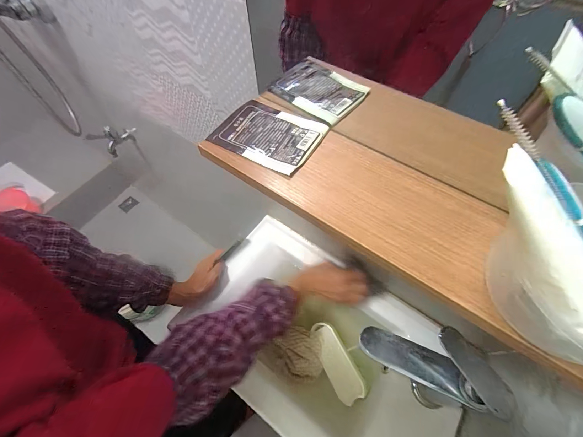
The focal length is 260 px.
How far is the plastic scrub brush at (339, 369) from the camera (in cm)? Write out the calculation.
Opposite edges: (316, 323), (357, 400)
Physical span parallel to the image plane ≈ 16.9 cm
Span in the image = sqrt((357 - 316)^2 + (400 - 323)^2) = 87 px
Depth = focal length * physical span / span in the image = 260 * 16.9 / 87 = 50.5 cm
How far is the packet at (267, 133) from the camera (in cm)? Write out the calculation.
Opposite edges: (206, 140), (328, 128)
Physical span parallel to the image plane ≈ 13.3 cm
Span in the image = sqrt((328 - 206)^2 + (140 - 128)^2) = 123 px
Depth = focal length * physical span / span in the image = 260 * 13.3 / 123 = 28.1 cm
